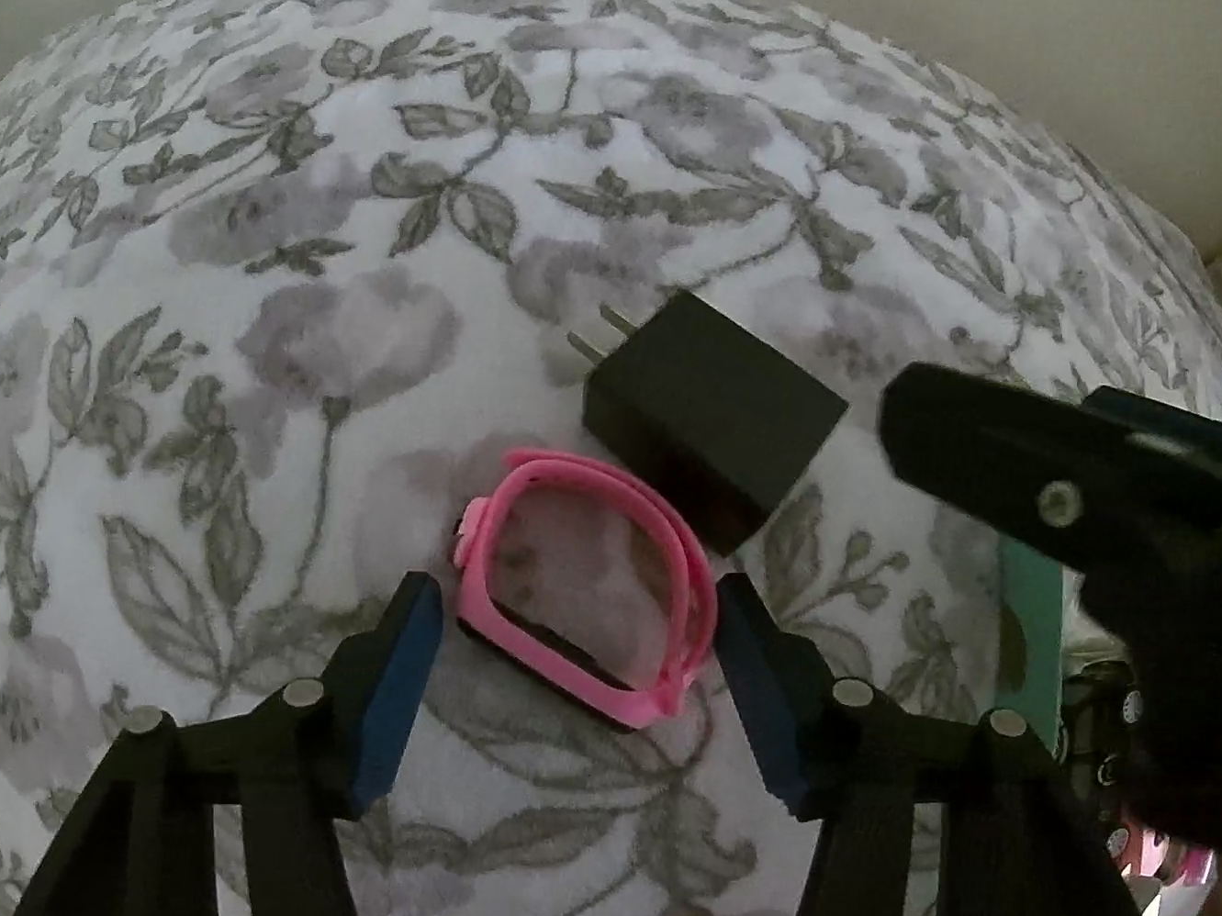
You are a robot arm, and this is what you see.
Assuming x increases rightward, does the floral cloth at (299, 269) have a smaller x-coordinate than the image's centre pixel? Yes.
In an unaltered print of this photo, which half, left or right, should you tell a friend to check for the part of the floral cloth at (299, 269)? Left.
